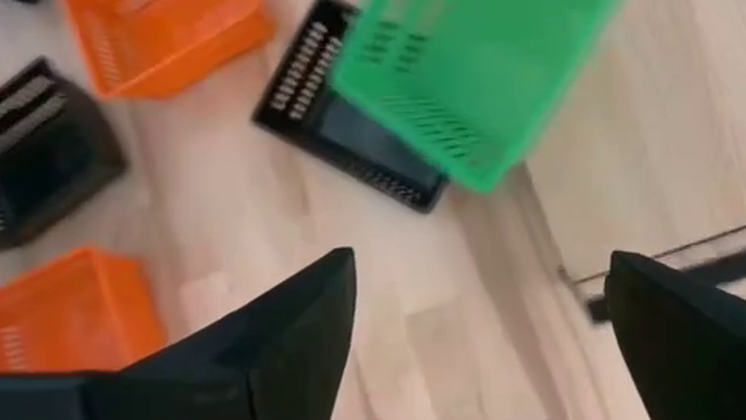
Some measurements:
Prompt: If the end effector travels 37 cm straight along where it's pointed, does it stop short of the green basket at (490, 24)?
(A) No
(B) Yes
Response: (A) No

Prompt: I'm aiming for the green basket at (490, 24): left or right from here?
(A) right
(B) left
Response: (A) right

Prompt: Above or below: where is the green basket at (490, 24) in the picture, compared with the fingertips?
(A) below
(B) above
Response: (B) above

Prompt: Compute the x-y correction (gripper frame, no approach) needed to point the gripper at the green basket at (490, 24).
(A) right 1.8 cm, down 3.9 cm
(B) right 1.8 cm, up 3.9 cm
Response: (B) right 1.8 cm, up 3.9 cm

